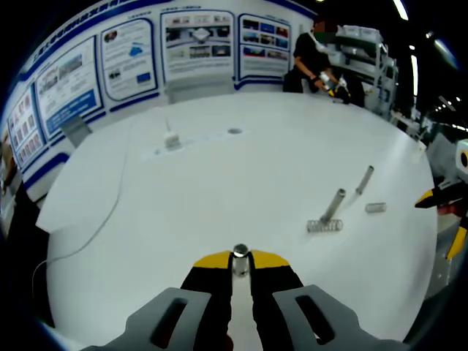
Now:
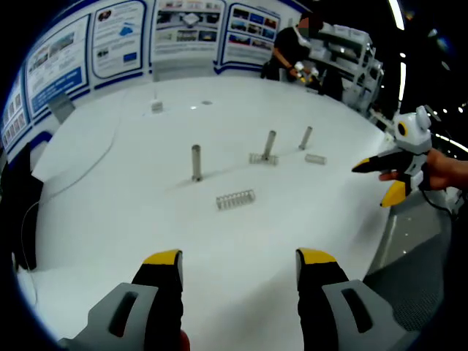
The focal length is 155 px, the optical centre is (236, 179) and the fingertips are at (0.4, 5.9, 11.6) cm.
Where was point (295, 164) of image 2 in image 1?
[358, 221]
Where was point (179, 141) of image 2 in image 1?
[207, 190]
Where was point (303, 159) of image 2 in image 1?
[363, 210]
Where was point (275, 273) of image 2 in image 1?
out of view
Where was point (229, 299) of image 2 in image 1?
out of view
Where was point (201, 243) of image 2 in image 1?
out of view
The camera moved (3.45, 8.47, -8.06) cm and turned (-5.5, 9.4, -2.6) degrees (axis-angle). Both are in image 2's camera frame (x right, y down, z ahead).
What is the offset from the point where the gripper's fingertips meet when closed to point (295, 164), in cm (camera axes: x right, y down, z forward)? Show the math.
Same point in image 1: (358, 221)
Lens distortion: too large to triangulate
Estimated depth ≈ 29.2 cm
Right of the camera ≈ 11.8 cm
Down from the camera ≈ -2.8 cm
From the fingertips = (right, down, depth) - fingertips = (11.8, -2.8, 29.2) - (0.4, 5.9, 11.6) = (11.4, -8.7, 17.6) cm
Between the fingers? no
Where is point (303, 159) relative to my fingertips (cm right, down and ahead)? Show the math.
Same point in image 1: (363, 210)
Lens distortion: too large to triangulate
Estimated depth ≈ 31.2 cm
Right of the camera ≈ 14.4 cm
Down from the camera ≈ -4.3 cm
From the fingertips = (right, down, depth) - fingertips = (14.4, -4.3, 31.2) - (0.4, 5.9, 11.6) = (14.0, -10.2, 19.6) cm
Between the fingers? no
